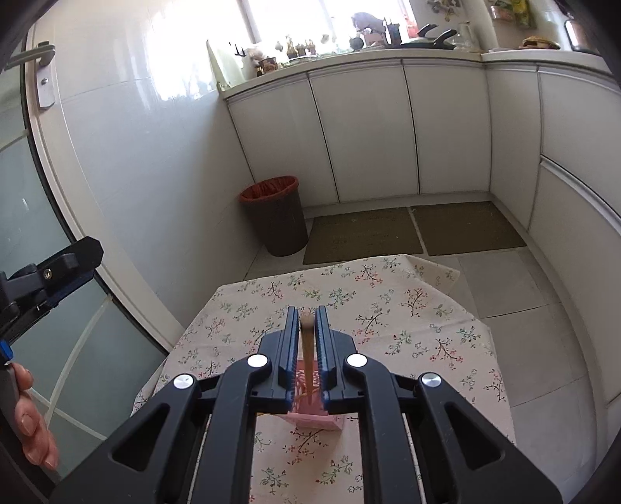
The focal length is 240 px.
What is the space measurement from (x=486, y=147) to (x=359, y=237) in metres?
0.785

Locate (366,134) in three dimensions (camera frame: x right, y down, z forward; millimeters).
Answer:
(261, -529, 922)

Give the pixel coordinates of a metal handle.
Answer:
(42, 54)

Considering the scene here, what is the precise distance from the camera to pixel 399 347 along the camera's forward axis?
0.338m

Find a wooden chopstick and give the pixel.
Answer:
[308,344]

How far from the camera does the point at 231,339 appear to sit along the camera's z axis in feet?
1.436

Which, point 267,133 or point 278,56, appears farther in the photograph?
point 278,56

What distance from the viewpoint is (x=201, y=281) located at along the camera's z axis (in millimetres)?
761

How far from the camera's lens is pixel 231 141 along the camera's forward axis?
3.184ft

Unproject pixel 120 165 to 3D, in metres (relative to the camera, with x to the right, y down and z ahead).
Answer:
(-0.482, -0.235, 0.448)

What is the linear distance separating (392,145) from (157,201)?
940 millimetres

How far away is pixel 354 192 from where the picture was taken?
1.122 metres

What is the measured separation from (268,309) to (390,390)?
428 mm

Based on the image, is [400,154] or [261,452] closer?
[261,452]

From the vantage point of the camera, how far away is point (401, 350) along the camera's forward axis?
1.090 ft

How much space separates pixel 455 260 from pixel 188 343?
35.28 inches

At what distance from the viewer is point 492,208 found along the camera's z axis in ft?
3.088

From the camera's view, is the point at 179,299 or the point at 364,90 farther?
the point at 364,90

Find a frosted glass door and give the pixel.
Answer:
(58, 341)

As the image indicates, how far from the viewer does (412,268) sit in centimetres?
46.0
